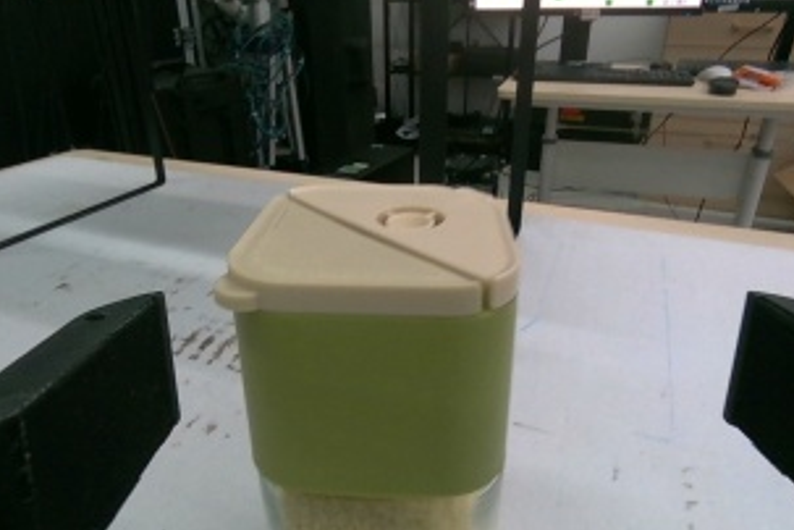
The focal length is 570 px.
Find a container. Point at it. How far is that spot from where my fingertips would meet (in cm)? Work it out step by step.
Where the fingertips would meet: pixel (442, 310), depth ≈ 11.2 cm
Container: pixel (365, 287), depth ≈ 10.4 cm
Forward = object depth - fingertip depth = 10.4 - 11.2 = -0.8 cm
Right of the fingertips ≈ -1.5 cm
Down from the fingertips ≈ -0.5 cm
Straight-line distance = √(forward² + right² + down²) = √((-0.8)² + (-1.5)² + (-0.5)²) = 1.8 cm
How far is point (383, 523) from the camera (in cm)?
12.8
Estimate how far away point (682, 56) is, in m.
2.27
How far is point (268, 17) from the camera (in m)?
2.42
